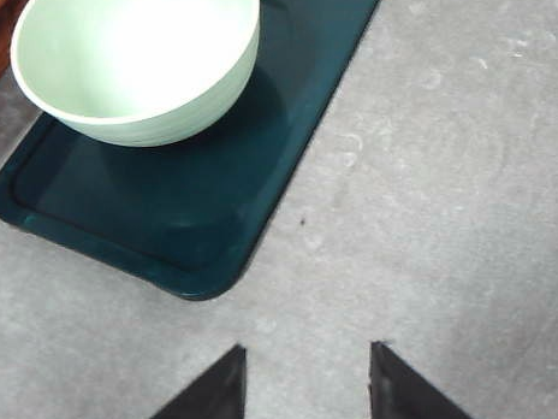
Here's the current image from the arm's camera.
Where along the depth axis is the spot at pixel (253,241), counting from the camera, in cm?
Around 29.0 cm
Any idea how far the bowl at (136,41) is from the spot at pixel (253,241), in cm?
Around 15.5 cm
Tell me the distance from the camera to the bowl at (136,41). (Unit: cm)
Around 35.0 cm
